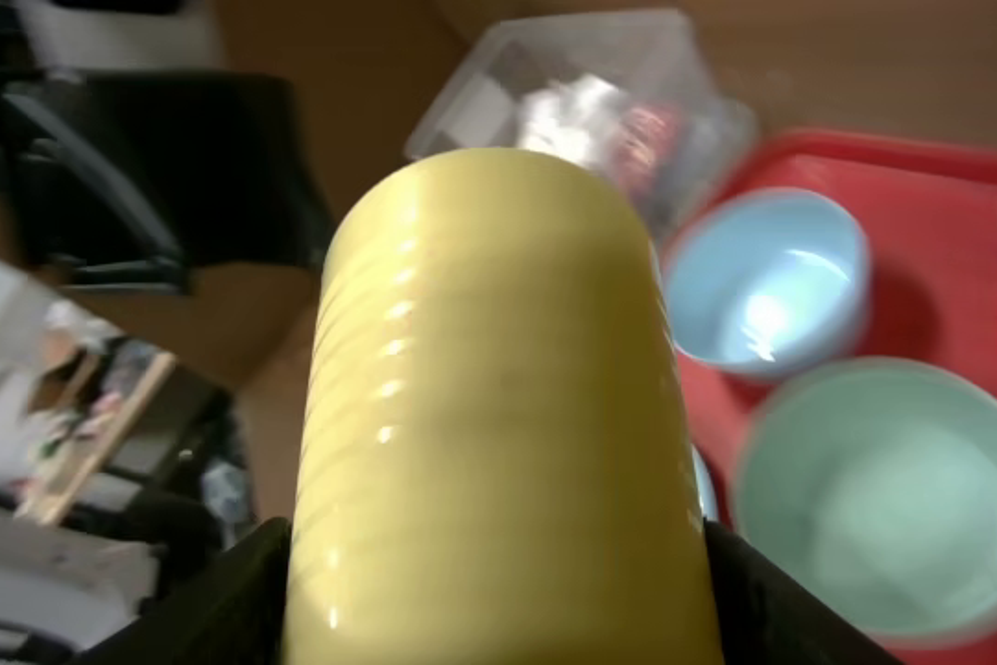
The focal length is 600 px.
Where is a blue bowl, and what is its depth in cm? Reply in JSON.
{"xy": [768, 270], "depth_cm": 39.1}
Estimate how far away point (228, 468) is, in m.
2.265
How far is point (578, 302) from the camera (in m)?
0.089
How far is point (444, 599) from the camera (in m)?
0.068
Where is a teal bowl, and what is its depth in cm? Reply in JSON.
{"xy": [900, 501], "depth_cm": 28.4}
